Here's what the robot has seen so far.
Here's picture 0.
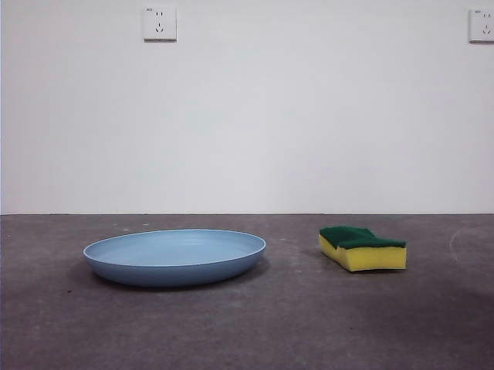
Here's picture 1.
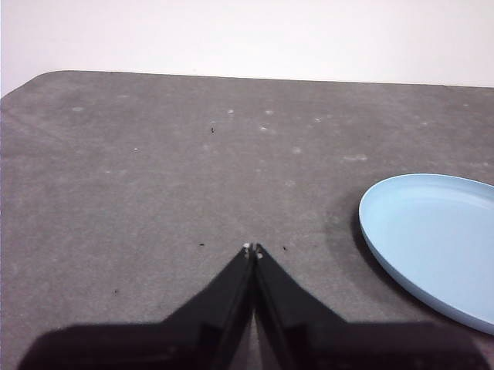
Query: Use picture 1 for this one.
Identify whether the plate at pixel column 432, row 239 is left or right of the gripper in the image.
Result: Right, I think.
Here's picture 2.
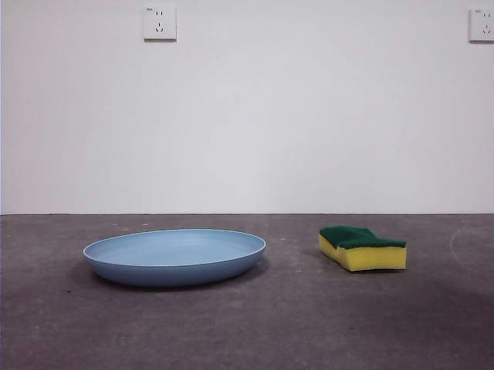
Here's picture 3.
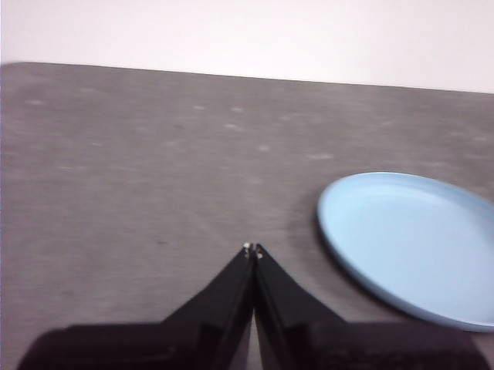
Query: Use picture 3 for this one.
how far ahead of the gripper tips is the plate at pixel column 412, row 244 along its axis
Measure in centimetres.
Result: Roughly 18.2 cm ahead of the tips.
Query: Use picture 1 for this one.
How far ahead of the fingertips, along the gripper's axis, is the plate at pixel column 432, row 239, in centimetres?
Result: Approx. 17.6 cm.
